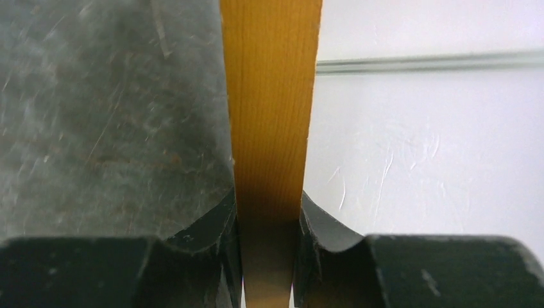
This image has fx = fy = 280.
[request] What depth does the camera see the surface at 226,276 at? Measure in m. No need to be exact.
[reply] 0.07 meters
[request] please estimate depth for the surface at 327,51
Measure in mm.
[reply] 725 millimeters
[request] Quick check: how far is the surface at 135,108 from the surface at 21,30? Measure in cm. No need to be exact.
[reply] 12 centimeters
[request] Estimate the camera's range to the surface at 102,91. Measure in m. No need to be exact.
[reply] 0.29 meters
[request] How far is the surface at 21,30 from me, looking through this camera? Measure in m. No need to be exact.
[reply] 0.23 meters
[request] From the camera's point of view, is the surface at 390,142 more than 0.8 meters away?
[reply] no
